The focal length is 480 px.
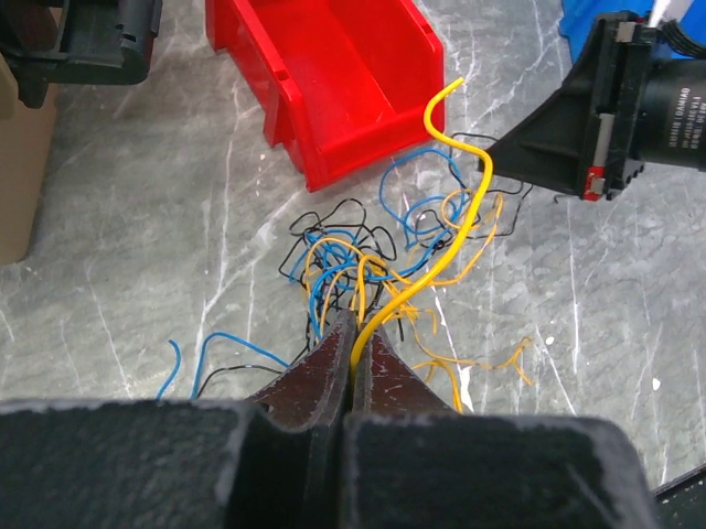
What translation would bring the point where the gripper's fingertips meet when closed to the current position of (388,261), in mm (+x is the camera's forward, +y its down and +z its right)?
(207, -20, 24)

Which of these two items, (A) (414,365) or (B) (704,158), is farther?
(A) (414,365)

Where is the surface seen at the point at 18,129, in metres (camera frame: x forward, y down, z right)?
(0.259, -0.071, -0.176)

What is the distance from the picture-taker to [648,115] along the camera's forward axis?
0.242 m

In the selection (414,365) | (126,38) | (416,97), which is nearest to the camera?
(126,38)

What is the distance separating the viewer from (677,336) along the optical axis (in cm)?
40.2

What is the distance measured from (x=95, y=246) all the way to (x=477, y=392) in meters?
0.277

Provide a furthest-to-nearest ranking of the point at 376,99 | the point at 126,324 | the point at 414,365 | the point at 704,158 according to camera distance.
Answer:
1. the point at 376,99
2. the point at 414,365
3. the point at 126,324
4. the point at 704,158

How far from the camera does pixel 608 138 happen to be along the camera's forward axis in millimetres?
252

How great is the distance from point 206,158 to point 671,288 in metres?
0.413

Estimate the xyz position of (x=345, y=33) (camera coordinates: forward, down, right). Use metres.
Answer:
(0.401, -0.194, -0.006)

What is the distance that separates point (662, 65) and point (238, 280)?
280 millimetres

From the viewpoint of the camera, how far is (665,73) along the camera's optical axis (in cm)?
23.7

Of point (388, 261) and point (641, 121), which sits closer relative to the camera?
point (641, 121)

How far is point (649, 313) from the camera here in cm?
40.2

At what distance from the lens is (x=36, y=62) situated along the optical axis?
0.653 feet

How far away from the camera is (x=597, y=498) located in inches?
1.15

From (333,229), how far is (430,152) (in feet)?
0.365

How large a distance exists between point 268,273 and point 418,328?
0.114m

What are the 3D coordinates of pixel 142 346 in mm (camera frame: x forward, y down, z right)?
(300, 51, -129)

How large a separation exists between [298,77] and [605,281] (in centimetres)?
30.9

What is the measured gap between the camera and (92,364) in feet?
0.954

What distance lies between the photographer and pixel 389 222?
365mm

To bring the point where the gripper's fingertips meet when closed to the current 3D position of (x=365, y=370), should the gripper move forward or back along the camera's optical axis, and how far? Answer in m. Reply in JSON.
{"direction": "back", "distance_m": 0.053}

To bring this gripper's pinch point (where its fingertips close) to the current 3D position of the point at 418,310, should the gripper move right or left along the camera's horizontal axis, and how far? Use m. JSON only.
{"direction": "right", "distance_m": 0.046}

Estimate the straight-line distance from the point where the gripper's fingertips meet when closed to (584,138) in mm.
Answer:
195

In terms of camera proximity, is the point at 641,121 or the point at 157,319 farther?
the point at 157,319
